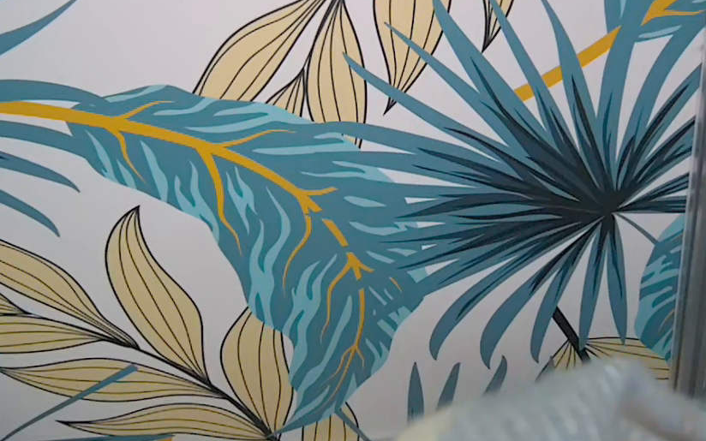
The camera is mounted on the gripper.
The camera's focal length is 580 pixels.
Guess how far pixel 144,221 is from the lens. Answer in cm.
66.6 centimeters.
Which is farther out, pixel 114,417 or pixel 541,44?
Pixel 114,417.
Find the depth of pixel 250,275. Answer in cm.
69.3 centimeters.
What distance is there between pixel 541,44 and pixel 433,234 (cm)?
23.0 centimeters.
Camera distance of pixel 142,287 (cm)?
70.4 centimeters.
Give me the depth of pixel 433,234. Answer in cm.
66.1 centimeters.
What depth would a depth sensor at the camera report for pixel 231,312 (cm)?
71.6 centimeters.
